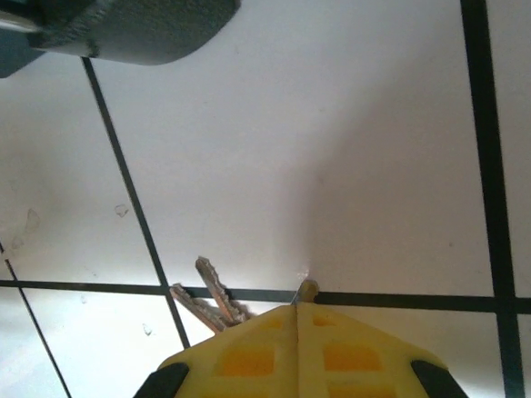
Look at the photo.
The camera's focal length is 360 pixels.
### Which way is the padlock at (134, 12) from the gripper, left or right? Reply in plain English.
Looks like left.

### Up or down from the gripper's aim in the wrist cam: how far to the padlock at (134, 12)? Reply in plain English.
Just 7.3 cm up.

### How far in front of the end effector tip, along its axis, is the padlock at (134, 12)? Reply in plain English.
About 0.6 cm, forward only.

